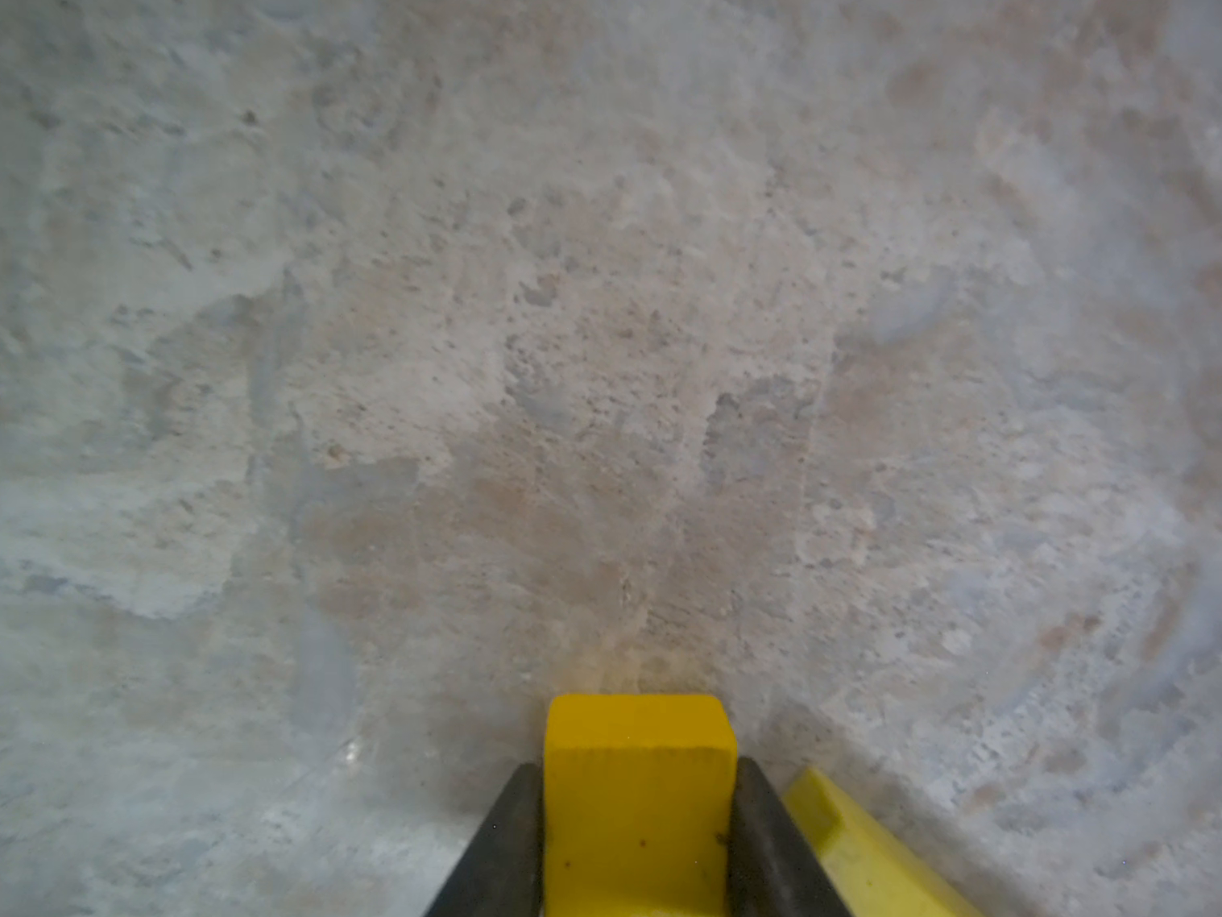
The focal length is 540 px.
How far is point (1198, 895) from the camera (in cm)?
10.6
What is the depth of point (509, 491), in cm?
8.6
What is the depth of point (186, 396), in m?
0.08
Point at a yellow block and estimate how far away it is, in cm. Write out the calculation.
Position in the image: (640, 753)
Endpoints: (545, 813), (729, 814)
Size in pixels = sqrt((729 - 545)^2 + (814 - 813)^2) = 184 px
True size ≈ 2.7 cm
Depth = focal length * true size / size in pixels = 540 * 2.7 / 184 = 7.9 cm
